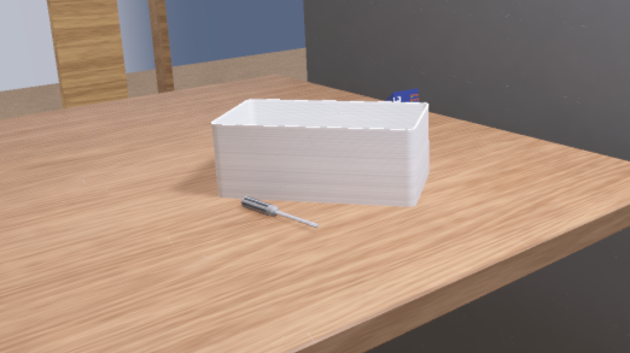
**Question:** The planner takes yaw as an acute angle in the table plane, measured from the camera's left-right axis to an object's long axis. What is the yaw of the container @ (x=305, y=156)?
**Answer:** About 16°.

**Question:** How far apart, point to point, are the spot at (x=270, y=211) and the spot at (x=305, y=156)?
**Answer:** About 7.3 centimeters.

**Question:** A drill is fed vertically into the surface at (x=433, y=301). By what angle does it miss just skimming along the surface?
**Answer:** About 0°.

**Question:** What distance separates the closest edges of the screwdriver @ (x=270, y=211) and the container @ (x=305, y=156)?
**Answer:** About 1.8 centimeters.

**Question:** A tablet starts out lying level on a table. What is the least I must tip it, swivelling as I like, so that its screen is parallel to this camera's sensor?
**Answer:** About 71°.

